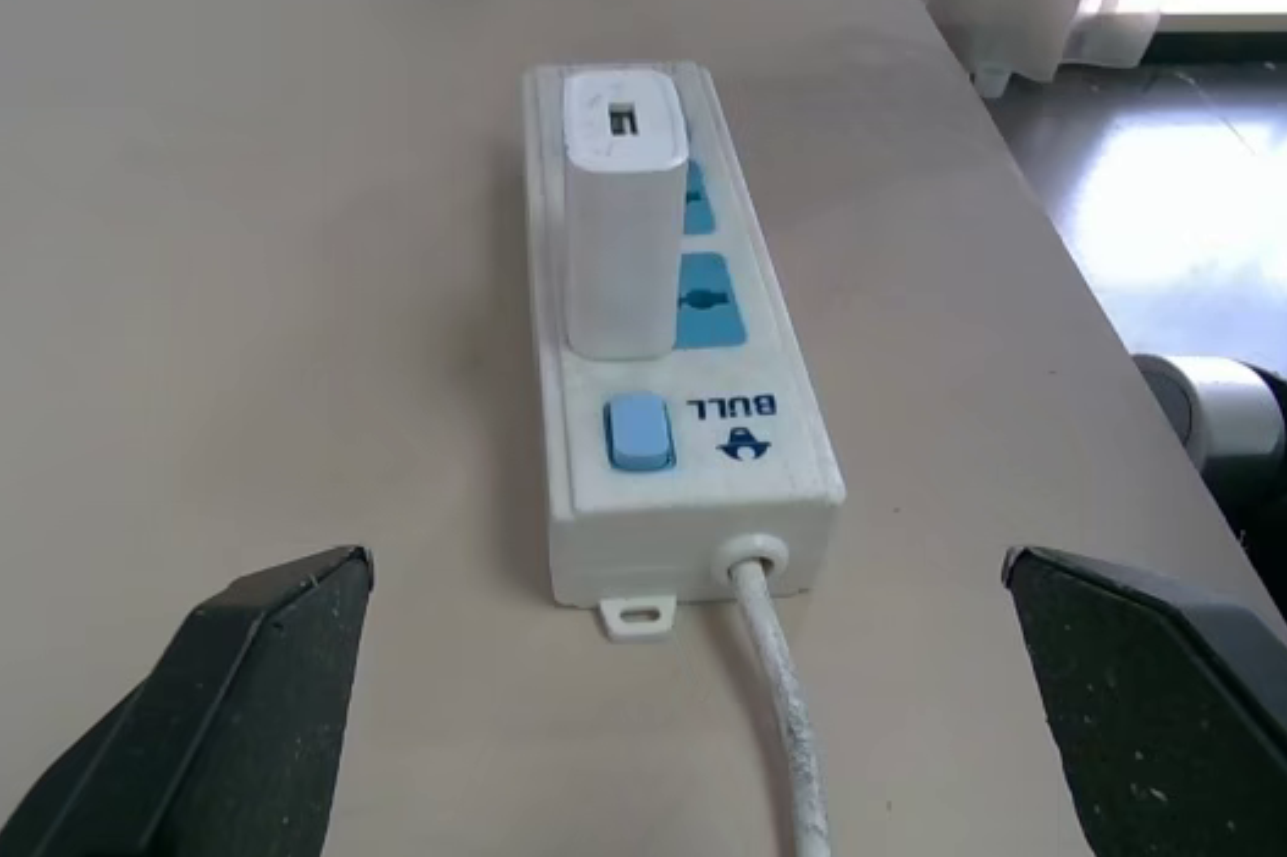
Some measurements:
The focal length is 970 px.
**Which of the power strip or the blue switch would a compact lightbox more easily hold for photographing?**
The blue switch.

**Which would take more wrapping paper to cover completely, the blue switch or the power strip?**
The power strip.

